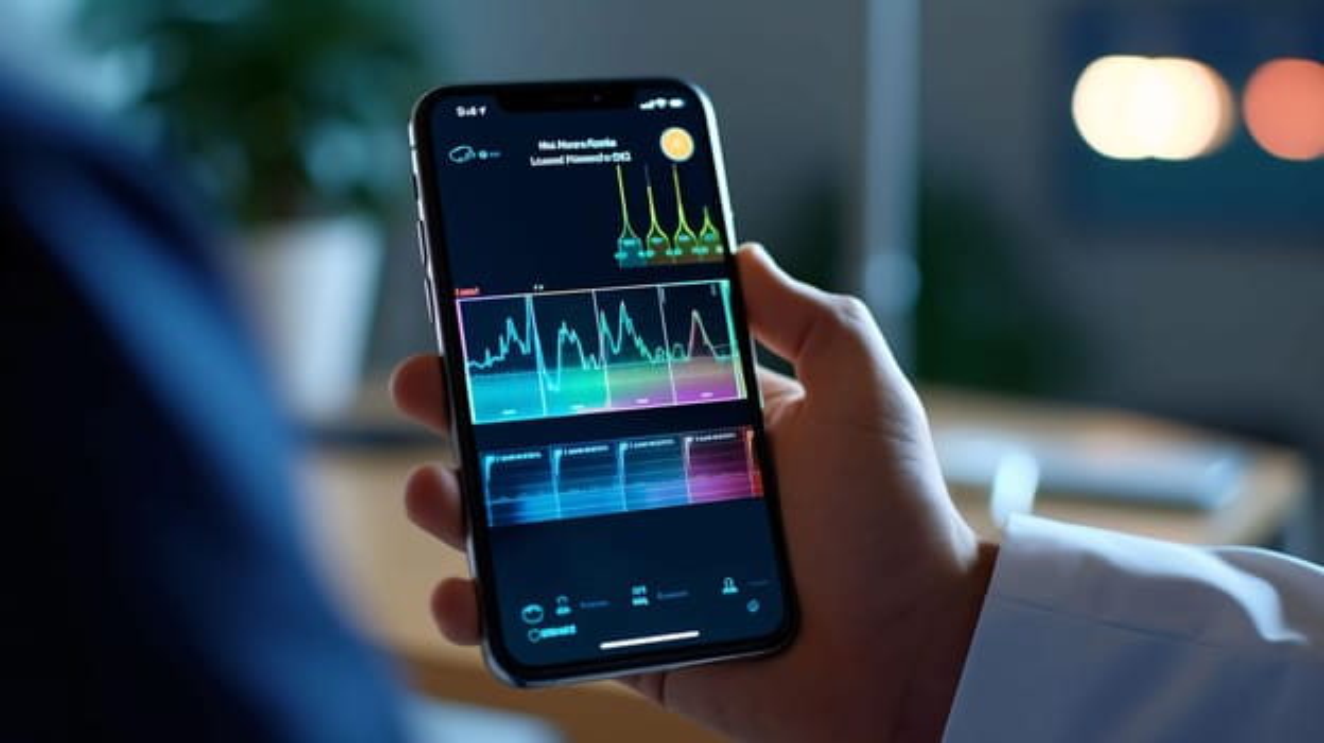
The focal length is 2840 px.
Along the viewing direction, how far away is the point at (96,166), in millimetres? Judging by eye, the point at (96,166) is 383 mm from the camera.
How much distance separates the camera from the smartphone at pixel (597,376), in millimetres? The camera sees the smartphone at pixel (597,376) at a depth of 680 mm.
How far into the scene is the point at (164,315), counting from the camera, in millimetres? The depth of the point at (164,315) is 382 mm.
